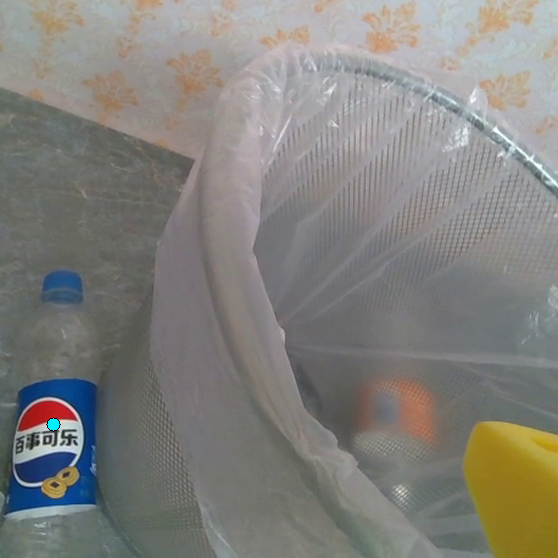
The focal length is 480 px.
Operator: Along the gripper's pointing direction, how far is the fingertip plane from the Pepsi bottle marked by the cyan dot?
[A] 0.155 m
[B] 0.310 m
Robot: [A] 0.155 m
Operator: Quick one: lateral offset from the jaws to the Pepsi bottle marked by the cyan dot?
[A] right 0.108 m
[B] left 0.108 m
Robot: [B] left 0.108 m
